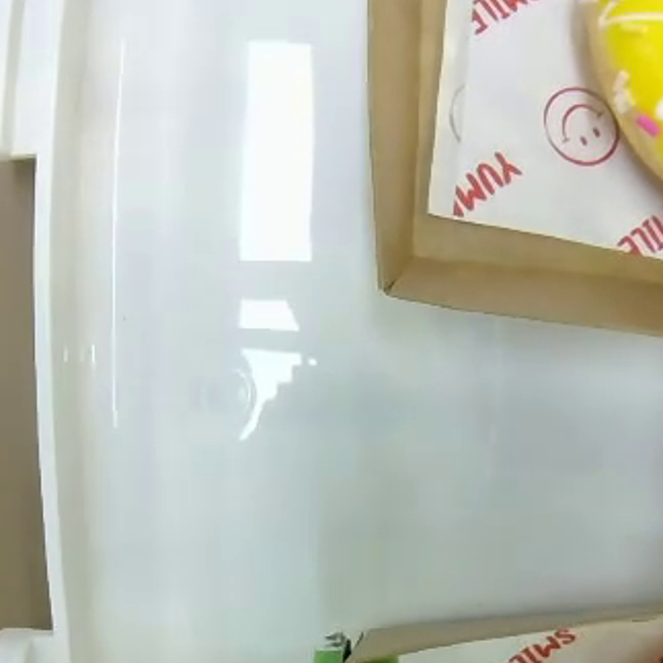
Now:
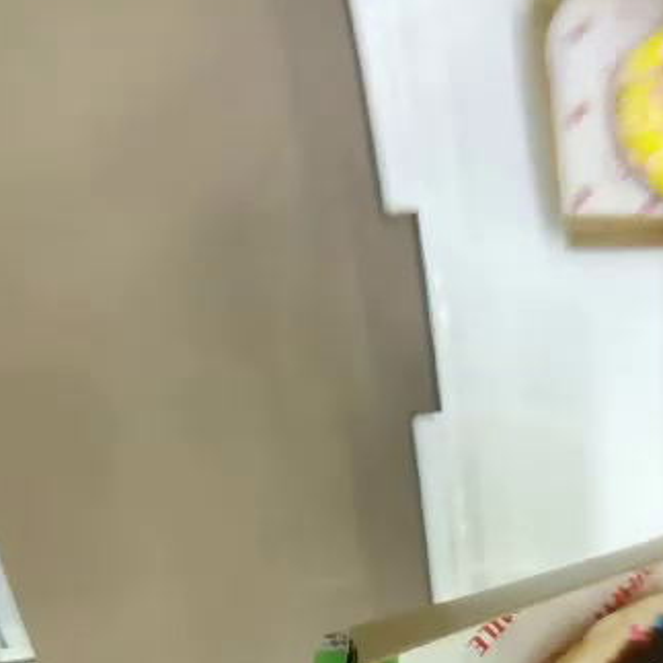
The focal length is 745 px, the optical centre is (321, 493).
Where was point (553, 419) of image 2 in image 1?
out of view
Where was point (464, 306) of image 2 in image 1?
[149, 402]
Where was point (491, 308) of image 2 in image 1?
[214, 417]
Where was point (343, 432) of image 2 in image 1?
out of view
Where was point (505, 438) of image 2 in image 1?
out of view
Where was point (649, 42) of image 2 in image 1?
out of view
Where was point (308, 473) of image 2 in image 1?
out of view
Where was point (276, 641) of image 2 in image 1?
out of view
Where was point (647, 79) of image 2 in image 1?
out of view
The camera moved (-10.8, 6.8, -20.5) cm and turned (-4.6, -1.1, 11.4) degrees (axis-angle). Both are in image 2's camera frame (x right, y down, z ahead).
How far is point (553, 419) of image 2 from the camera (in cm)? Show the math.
In image 1: out of view, so can't triangulate
Depth by eye ≈ 38.0 cm
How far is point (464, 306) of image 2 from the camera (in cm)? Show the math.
In image 1: (149, 402)
Lens distortion: small
With the camera's turn undone = (149, 402) rotated by (4.6, 1.1, -11.4) degrees = (141, 376)
Disparity in x = 141 - 464 = -323 px
Pixels from centre = 141 - 321 = -180 px
Depth = (focal length × move right - pixels from centre × move ahead) / disparity = (745 × (-10.8) - (-180) × (-20.5)) / (-323) = (-8046 - 3690) / (-323) = -11736 / (-323) = 36.3 cm
